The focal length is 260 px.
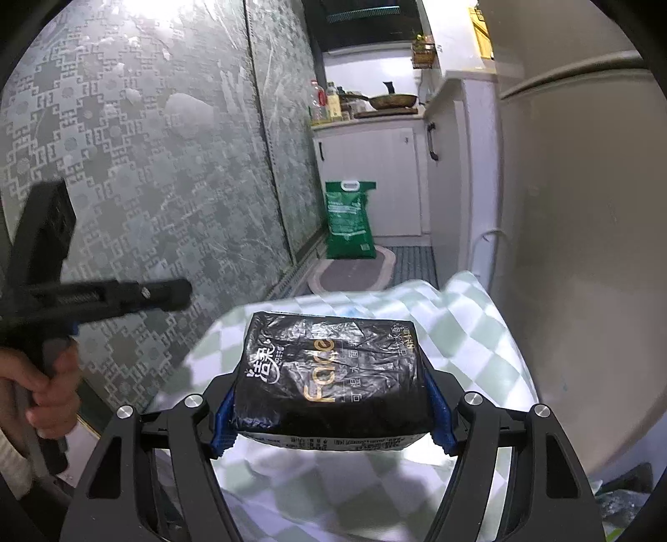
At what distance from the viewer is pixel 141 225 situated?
414 mm

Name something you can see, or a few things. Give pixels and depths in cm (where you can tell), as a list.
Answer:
- black tissue pack [332, 375]: 8.5 cm
- patterned glass wall [146, 188]

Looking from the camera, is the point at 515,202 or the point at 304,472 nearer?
the point at 304,472

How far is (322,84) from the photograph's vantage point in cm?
116.6

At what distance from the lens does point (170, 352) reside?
491 mm

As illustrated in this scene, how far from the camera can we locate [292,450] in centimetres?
13.1

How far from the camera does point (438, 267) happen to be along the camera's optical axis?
98.0cm

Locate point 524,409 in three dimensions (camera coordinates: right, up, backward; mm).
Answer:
(119, -79, -110)

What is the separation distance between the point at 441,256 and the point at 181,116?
0.92 meters

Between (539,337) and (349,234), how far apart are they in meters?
1.12

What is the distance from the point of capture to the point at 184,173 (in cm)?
51.0

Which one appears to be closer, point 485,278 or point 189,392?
point 189,392

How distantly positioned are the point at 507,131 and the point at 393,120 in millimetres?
970

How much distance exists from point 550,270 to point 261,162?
90.0 cm

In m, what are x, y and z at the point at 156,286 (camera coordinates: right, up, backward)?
(-0.124, -0.003, -0.149)

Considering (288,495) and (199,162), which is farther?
(199,162)

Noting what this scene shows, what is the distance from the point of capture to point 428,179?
1.17m

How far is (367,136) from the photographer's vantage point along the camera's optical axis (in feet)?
3.73
